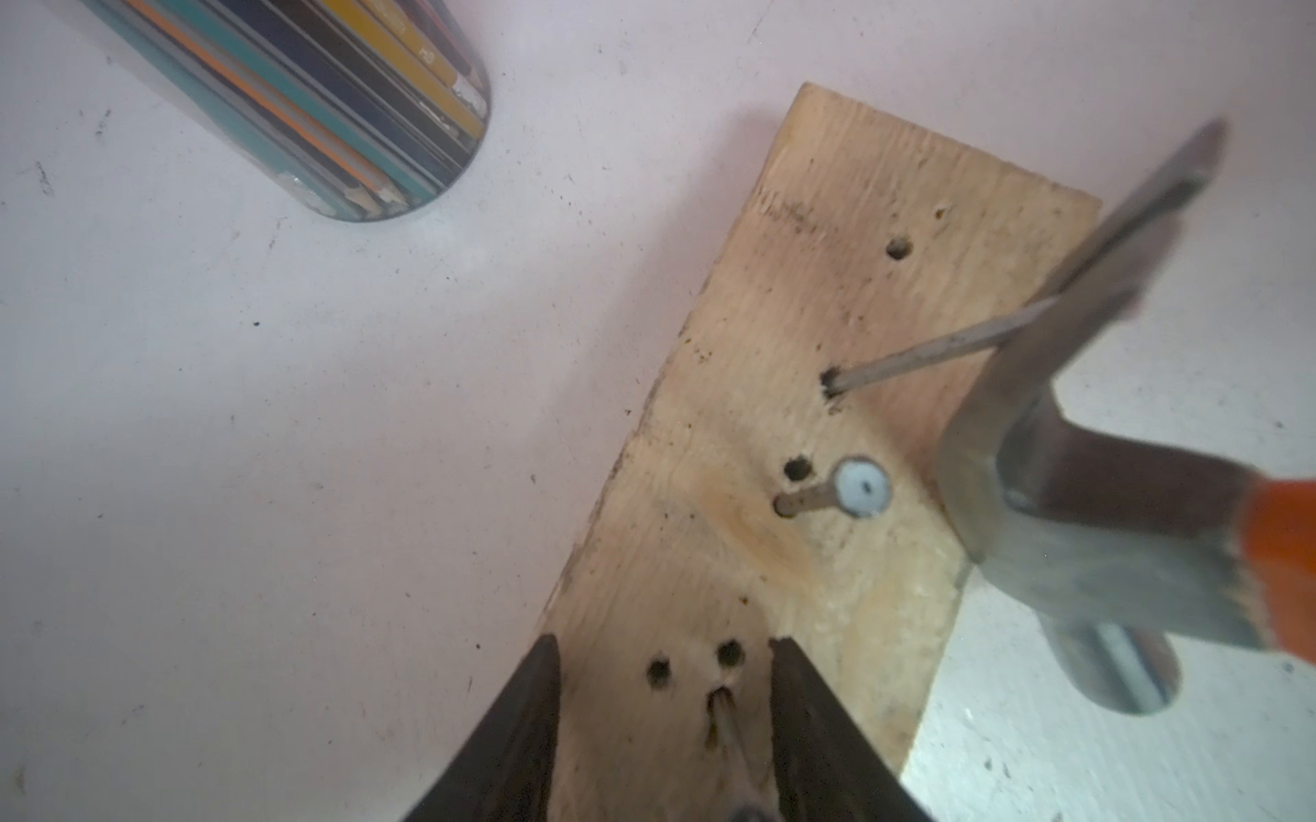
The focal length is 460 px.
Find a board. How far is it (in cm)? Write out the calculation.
Location: (691, 572)
Edges: (633, 432), (965, 562)
Span in pixels = sqrt((965 - 633)^2 + (562 - 432)^2) = 357 px
True span: about 7.9 cm
Depth = focal length * true span / span in pixels = 460 * 7.9 / 357 = 10.2 cm
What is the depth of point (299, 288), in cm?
16.2
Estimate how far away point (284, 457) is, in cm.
15.1
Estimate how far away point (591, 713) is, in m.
0.099
